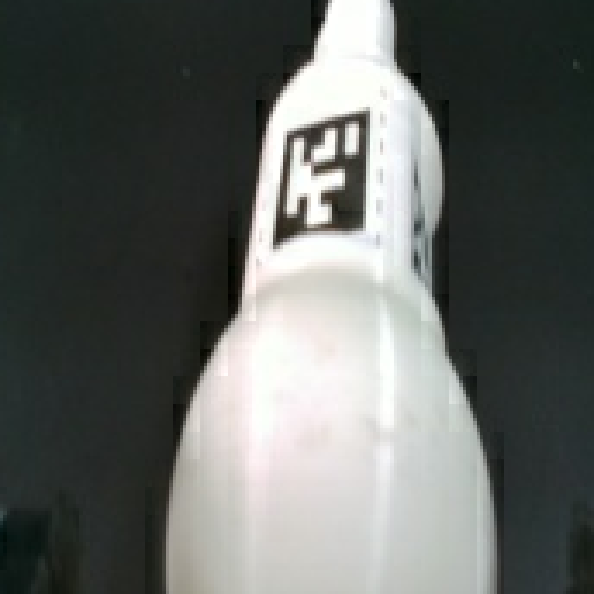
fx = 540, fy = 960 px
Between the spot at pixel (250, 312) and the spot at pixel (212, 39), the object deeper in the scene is the spot at pixel (212, 39).
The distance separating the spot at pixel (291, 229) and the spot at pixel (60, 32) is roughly 0.11 metres.
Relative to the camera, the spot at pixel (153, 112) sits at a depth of 0.17 metres.
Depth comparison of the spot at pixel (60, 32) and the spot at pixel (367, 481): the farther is the spot at pixel (60, 32).
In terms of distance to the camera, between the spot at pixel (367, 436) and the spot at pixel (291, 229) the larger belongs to the spot at pixel (291, 229).
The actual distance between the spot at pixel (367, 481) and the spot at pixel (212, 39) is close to 0.12 metres.
